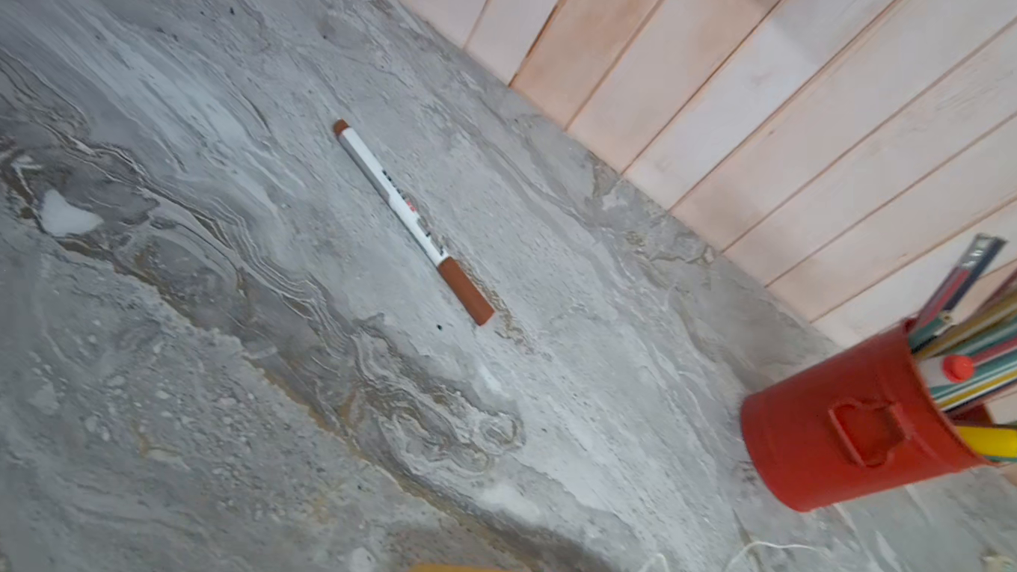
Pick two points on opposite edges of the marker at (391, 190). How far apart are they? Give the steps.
Physical size ~ 14.1 cm
Edges: (338, 120), (488, 320)
Apparent size = sqrt((488 - 338)**2 + (320 - 120)**2) = 250 px
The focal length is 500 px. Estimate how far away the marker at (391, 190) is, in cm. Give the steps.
Depth = focal length * physical size / apparent size = 500 * 14.1 / 250 = 28.2 cm
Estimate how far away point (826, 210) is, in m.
0.483
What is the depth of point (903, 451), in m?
0.301
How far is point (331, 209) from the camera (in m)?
0.275
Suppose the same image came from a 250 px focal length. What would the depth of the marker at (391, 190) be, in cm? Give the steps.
Depth = focal length * physical size / apparent size = 250 * 14.1 / 250 = 14.1 cm
